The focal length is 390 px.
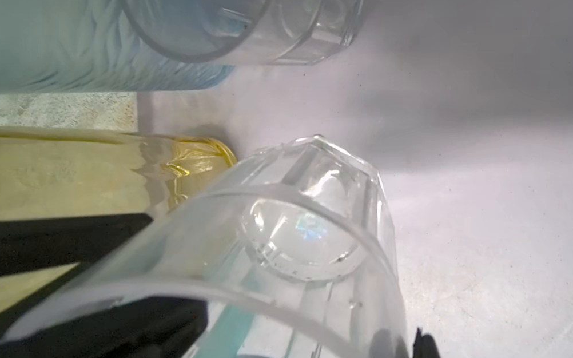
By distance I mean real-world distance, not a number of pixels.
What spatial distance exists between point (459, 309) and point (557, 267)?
0.057 meters

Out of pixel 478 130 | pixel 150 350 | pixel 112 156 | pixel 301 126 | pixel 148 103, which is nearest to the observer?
pixel 150 350

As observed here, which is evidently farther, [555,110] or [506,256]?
[506,256]

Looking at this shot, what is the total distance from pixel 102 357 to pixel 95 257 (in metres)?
0.028

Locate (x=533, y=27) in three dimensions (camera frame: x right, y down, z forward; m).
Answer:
(0.119, -0.069, 0.160)

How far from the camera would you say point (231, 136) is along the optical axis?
0.891ft

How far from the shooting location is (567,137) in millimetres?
159

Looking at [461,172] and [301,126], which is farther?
[301,126]

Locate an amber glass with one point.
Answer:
(14,164)

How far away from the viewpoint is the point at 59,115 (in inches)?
14.30

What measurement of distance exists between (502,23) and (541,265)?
4.64 inches

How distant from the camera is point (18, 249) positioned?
0.103m

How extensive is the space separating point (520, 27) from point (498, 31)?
0.036 ft

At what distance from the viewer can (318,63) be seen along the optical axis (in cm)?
22.9

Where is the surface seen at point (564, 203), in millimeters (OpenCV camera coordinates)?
(135, 13, 164)

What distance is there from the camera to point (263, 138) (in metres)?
0.258

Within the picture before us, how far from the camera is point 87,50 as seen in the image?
18.4 cm

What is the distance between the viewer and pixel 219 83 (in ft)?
0.886
